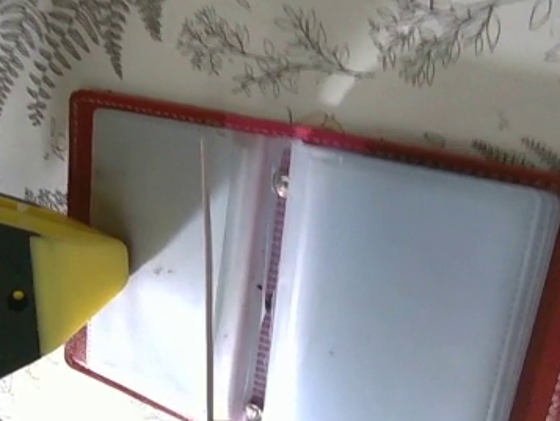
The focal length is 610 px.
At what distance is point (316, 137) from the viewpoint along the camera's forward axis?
0.16m

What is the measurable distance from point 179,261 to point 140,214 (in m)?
0.02

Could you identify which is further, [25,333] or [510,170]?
[25,333]

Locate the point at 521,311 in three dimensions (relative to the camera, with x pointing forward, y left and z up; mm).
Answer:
(144, -54, -23)

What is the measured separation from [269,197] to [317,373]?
0.164 ft

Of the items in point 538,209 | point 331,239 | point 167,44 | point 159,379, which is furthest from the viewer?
point 159,379

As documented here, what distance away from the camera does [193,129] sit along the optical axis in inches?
7.09

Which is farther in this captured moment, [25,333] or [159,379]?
[159,379]

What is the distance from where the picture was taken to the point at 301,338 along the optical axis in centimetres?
17.0

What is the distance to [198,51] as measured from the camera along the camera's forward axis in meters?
0.18

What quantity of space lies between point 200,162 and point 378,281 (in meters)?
0.06

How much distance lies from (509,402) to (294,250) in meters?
0.06

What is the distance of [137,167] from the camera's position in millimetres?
194

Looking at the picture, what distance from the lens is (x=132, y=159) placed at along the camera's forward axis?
0.638 feet

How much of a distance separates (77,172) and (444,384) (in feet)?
0.44

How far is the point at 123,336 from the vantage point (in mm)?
211

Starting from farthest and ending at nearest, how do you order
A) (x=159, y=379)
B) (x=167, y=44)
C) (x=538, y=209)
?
(x=159, y=379)
(x=167, y=44)
(x=538, y=209)

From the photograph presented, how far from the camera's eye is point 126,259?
0.651 feet

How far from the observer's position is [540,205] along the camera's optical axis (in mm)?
138

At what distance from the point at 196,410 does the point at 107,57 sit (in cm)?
12.0

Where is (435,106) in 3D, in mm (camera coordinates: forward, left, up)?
(152, -36, 25)

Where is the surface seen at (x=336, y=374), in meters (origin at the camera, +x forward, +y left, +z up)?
(0.167, -0.015, -0.044)

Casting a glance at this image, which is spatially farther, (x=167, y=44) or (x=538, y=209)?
(x=167, y=44)
